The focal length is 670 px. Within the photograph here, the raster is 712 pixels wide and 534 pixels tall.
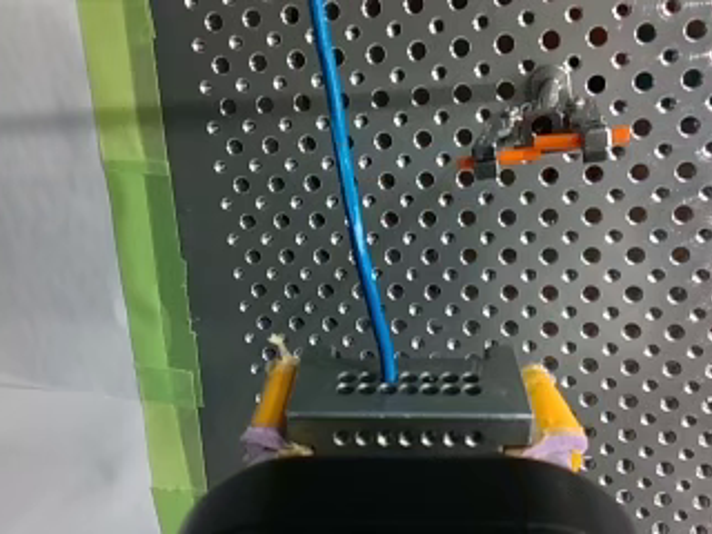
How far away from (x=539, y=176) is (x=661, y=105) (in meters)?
0.061

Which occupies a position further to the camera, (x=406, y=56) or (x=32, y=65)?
(x=32, y=65)

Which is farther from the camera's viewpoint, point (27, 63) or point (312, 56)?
point (27, 63)

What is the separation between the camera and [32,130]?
39.3 cm

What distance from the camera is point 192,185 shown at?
14.57 inches

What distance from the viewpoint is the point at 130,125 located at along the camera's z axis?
0.368 m

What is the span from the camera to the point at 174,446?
43.7 cm

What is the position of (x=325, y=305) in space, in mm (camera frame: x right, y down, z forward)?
(-17, 22, 372)

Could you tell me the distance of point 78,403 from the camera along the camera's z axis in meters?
0.453

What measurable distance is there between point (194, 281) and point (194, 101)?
0.101m

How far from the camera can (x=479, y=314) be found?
1.141ft

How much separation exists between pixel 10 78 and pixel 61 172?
0.055 m

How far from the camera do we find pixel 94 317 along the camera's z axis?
0.423 meters

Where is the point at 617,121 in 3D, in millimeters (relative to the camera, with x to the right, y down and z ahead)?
(118, -66, 298)

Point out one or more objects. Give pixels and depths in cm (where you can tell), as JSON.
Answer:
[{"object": "orange-clipped post", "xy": [546, 143], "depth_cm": 15.6}, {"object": "connector", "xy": [410, 414]}, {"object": "blue cable", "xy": [354, 223]}, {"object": "bench", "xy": [704, 334], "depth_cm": 31.8}]

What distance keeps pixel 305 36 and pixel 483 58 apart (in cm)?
8.6

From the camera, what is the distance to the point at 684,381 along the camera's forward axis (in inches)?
12.93

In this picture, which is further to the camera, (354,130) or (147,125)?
(147,125)
